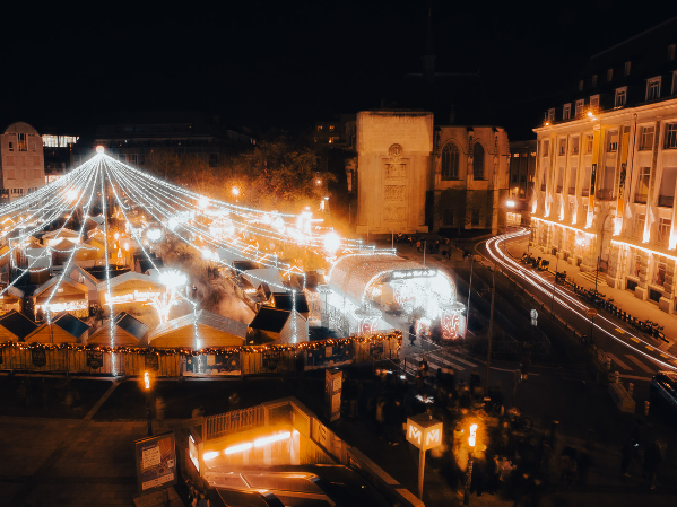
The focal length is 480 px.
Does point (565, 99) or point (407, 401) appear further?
point (565, 99)

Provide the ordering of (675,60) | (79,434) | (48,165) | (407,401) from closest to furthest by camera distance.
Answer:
(79,434), (407,401), (675,60), (48,165)

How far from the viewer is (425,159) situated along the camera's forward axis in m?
47.1

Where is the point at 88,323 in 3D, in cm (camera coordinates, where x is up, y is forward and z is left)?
(-306, 1970, 1089)

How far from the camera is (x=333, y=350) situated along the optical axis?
17446mm

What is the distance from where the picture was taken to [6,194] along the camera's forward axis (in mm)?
57117

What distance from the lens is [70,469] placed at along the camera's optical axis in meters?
11.0

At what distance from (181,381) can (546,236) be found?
3445 centimetres

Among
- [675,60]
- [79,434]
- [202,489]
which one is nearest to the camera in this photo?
[202,489]

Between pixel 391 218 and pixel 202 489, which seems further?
pixel 391 218

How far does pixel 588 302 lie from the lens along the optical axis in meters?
28.3

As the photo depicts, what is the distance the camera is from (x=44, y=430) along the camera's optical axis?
12.6m

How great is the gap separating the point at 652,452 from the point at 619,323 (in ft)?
47.5

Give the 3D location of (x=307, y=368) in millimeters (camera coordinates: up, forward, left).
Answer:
(-4032, 16939, 1143)

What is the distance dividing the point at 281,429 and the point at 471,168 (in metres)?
41.6

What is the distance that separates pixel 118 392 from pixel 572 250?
33188mm

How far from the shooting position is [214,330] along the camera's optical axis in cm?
1655

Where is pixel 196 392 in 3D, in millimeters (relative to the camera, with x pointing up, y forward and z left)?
(-4493, 15173, 4648)

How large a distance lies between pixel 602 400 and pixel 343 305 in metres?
10.6

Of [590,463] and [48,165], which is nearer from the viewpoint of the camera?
[590,463]

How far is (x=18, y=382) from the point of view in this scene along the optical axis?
15.3 meters

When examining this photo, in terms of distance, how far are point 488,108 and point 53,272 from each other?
1769 inches

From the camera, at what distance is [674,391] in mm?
15886
